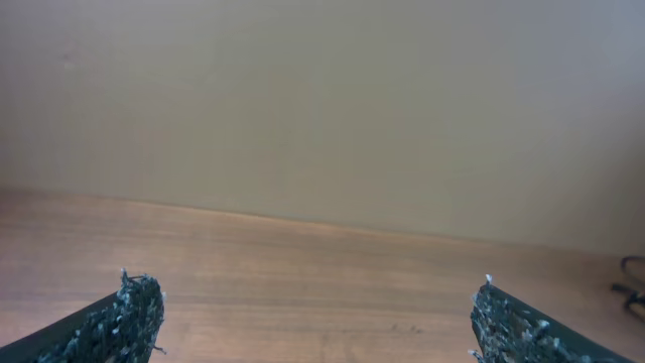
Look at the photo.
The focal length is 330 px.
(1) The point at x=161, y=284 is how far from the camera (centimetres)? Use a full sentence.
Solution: From the viewpoint of this photo, the point at x=161, y=284 is 44.1 centimetres away.
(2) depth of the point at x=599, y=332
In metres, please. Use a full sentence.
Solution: Relative to the camera, the point at x=599, y=332 sits at a depth of 0.510 metres.
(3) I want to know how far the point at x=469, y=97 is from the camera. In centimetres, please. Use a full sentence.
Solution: From where the picture was taken, the point at x=469, y=97 is about 59.6 centimetres away.
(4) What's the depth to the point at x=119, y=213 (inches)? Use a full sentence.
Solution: From where the picture was taken, the point at x=119, y=213 is about 22.8 inches away.
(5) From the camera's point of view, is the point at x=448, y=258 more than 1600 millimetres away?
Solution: no
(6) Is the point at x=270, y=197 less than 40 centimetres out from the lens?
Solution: no
